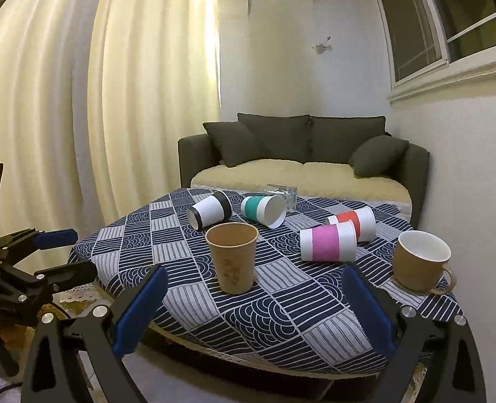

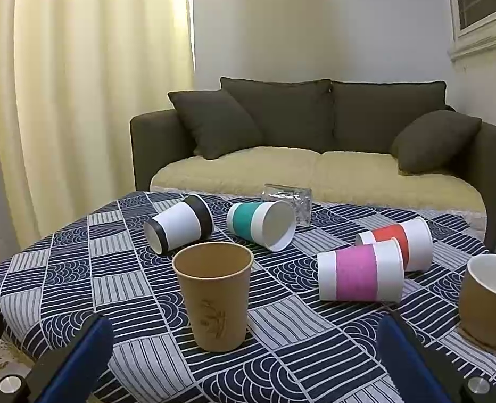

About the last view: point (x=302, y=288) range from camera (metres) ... 0.4
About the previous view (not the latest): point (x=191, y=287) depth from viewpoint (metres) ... 0.3
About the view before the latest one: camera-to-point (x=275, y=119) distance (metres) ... 1.5
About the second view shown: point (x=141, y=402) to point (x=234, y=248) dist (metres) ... 0.2
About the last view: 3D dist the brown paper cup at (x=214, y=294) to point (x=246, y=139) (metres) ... 1.2
